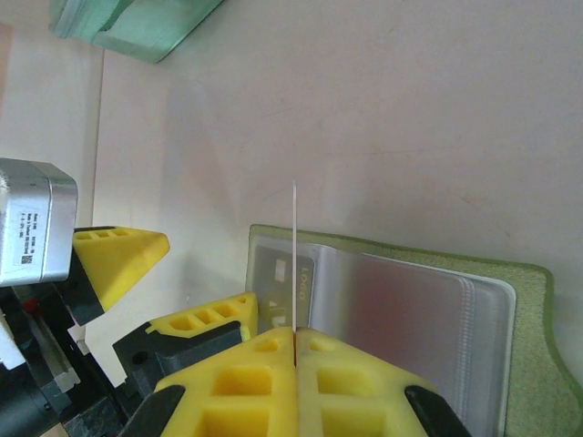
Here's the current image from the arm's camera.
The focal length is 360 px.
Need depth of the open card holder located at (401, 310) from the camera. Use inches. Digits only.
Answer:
5.4
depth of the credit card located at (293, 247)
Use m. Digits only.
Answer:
0.174
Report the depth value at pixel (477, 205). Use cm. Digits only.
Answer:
11.9
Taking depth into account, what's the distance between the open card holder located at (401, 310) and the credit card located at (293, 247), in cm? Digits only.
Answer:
6.0
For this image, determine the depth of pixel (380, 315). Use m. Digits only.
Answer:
0.143
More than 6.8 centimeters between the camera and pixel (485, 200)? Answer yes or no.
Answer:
Yes.
